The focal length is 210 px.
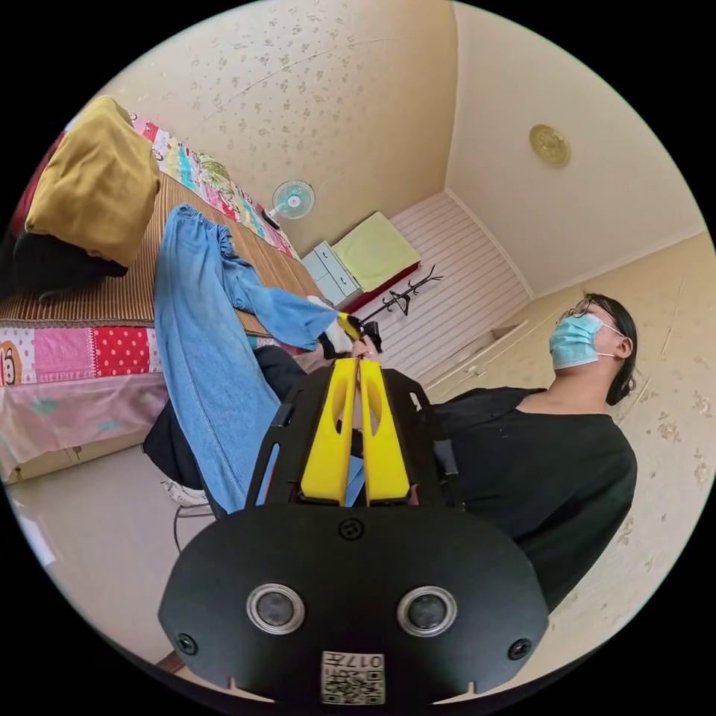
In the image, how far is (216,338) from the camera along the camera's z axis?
0.378 meters

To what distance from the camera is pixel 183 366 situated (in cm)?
29.5

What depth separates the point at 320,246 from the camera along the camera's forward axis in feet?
8.472

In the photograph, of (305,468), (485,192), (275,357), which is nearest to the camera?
(305,468)

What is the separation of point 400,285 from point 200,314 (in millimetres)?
2904

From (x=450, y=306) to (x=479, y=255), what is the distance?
107.0cm

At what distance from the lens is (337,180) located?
1.759 m

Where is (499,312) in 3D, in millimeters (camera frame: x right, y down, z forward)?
(2142, -812, 2836)

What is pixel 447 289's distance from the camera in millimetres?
2894

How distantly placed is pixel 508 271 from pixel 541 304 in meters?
0.902

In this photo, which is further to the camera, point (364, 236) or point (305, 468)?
point (364, 236)

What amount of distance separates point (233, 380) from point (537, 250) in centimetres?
354.3

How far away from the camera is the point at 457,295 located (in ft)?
9.468

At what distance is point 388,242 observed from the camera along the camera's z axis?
2.611m

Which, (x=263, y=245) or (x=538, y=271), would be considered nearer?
(x=263, y=245)

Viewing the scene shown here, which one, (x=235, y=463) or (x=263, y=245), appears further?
(x=263, y=245)

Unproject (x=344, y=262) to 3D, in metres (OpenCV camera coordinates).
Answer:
(-0.247, -1.403, 2.702)

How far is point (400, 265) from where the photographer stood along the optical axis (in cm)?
263.4

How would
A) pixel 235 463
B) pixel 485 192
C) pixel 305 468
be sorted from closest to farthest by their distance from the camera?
pixel 305 468 < pixel 235 463 < pixel 485 192

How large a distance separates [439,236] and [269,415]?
356.4cm

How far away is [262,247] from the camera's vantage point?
1062 mm

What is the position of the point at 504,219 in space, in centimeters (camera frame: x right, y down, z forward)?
(205.5, -209.9, 219.0)

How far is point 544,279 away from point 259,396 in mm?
3716
